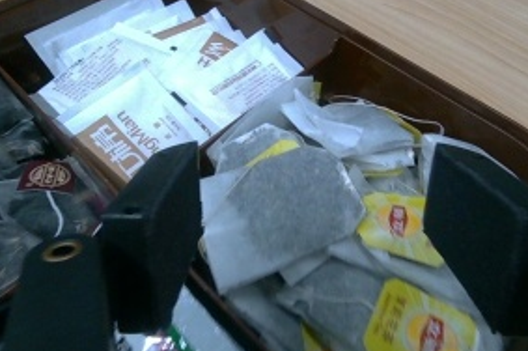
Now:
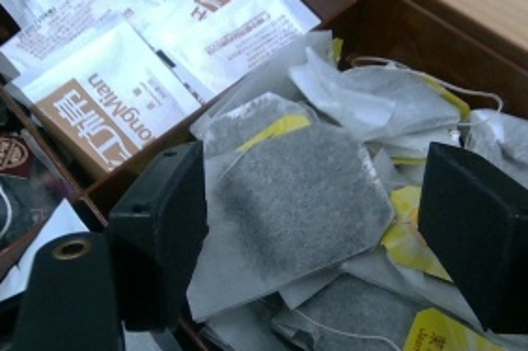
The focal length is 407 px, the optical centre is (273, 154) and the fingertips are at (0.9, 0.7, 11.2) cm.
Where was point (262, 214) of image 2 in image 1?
[267, 212]
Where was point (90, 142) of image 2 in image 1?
[120, 166]
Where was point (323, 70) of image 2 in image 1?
[308, 105]
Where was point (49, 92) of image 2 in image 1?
[86, 126]
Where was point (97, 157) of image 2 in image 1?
[126, 177]
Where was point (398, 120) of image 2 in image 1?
[365, 142]
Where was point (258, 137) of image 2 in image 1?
[260, 156]
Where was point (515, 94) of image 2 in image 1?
[455, 122]
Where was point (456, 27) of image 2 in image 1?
[408, 73]
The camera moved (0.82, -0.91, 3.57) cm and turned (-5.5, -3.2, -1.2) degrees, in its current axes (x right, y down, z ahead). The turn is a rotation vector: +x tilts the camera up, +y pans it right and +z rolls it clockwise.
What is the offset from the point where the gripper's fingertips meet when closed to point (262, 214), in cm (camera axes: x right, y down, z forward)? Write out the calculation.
In image 1: (267, 212)
Lens distortion: small
With the camera's turn undone = (267, 212) rotated by (5.5, 3.2, 1.2) degrees = (289, 173)
Disparity in y = 173 - 214 = -41 px
Pixels from centre = 173 - 154 = 19 px
Depth = (focal length * move down - pixels from centre * move ahead) / disparity = (407 * (-0.91) - 19 * 3.57) / (-41) = (-370.37 - 67.83) / (-41) = -438.2 / (-41) = 10.7 cm
Right of the camera = (x - centre x) * depth / focal length = (262 - 273) * 10.7 / 407 = -0.3 cm
Down from the camera = (y - centre y) * depth / focal length = (214 - 154) * 10.7 / 407 = 1.6 cm
From the fingertips = (right, down, depth) - fingertips = (-0.3, 1.6, 10.7) - (0.9, 0.7, 11.2) = (-1.2, 0.9, -0.5) cm
Is that point where the fingertips would close? yes
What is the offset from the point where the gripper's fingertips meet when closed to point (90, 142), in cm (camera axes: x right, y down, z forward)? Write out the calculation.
In image 1: (120, 166)
Lens distortion: small
With the camera's turn undone = (120, 166) rotated by (5.5, 3.2, 1.2) degrees = (145, 124)
Disparity in x = 145 - 90 = 55 px
Pixels from centre = 145 - 273 = -128 px
Depth = (focal length * move right - pixels from centre * move ahead) / disparity = (407 * 0.82 - (-128) * 3.57) / 55 = (333.74 - (-456.96)) / 55 = 790.7 / 55 = 14.4 cm
Right of the camera = (x - centre x) * depth / focal length = (90 - 273) * 14.4 / 407 = -6.5 cm
Down from the camera = (y - centre y) * depth / focal length = (142 - 154) * 14.4 / 407 = -0.4 cm
From the fingertips = (right, down, depth) - fingertips = (-6.5, -0.4, 14.4) - (0.9, 0.7, 11.2) = (-7.4, -1.1, 3.2) cm
Is that point where the fingertips would close? no
